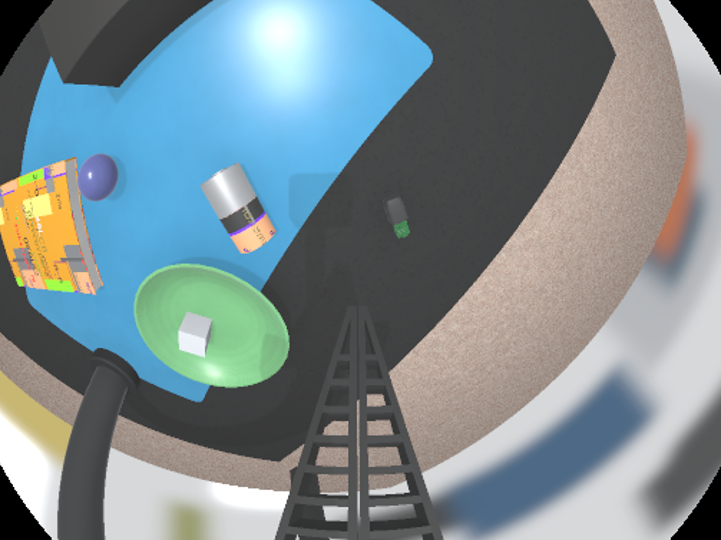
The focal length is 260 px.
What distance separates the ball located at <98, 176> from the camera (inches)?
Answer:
Measured from the camera, the ball located at <98, 176> is 4.3 inches away.
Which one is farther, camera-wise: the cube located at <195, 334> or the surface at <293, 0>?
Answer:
Comparing how far the cube located at <195, 334> and the surface at <293, 0> are from the camera, the farther is the cube located at <195, 334>.
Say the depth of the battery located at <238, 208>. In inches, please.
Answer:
From where the picture was taken, the battery located at <238, 208> is about 6.2 inches away.
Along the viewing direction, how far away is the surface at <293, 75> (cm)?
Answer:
From the lens, the surface at <293, 75> is about 14.3 centimeters away.
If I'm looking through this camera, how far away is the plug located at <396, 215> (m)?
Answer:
In this image, the depth of the plug located at <396, 215> is roughly 0.206 meters.
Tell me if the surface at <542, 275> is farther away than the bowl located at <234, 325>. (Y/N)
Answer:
Y
